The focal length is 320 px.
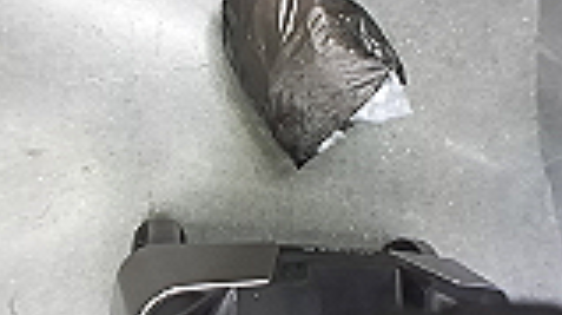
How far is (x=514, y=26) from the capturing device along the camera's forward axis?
102.7 cm

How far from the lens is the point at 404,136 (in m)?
0.870

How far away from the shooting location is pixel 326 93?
50.8 centimetres

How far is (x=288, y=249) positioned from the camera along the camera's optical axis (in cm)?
50.8

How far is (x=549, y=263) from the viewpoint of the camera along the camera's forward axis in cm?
119.5

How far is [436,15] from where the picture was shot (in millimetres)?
881

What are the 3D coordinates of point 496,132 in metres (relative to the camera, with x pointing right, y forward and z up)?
(0.685, 1.024, 0.079)

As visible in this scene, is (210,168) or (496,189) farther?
(496,189)

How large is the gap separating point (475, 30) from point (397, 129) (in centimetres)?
40.8

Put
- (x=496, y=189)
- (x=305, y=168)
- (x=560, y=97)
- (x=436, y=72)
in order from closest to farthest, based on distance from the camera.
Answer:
(x=305, y=168) < (x=436, y=72) < (x=496, y=189) < (x=560, y=97)

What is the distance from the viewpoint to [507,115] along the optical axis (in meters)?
1.040

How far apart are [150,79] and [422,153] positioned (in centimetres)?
72.1

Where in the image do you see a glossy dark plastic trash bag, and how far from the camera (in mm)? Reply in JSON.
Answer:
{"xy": [326, 69], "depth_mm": 492}

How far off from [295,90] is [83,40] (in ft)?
1.236

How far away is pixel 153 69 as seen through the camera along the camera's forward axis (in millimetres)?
596

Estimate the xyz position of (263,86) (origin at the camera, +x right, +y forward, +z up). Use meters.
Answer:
(-0.030, 0.544, 0.120)

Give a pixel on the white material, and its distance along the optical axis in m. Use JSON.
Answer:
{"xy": [390, 100], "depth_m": 0.528}

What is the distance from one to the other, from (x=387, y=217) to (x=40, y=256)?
75.8 centimetres

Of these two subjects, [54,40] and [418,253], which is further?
[418,253]
